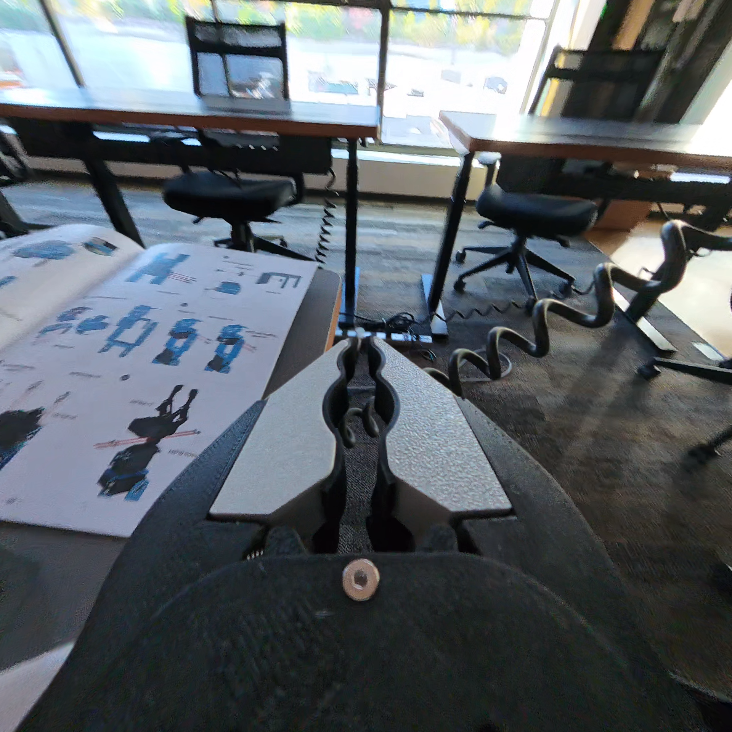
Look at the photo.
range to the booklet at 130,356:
9.3 in
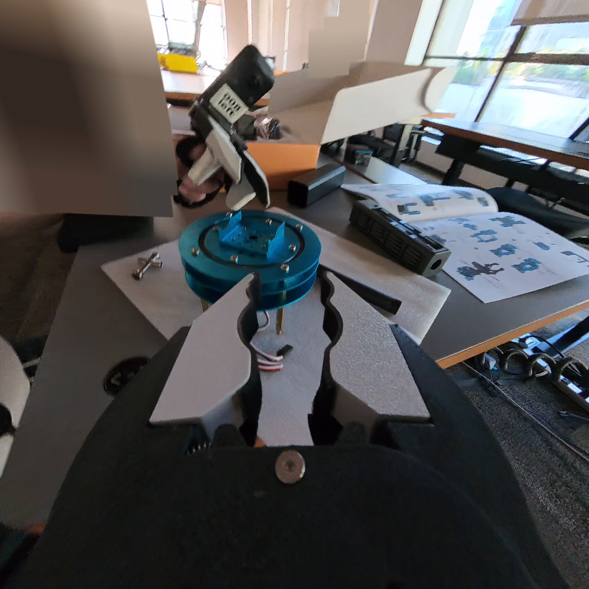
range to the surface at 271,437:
6.6 in
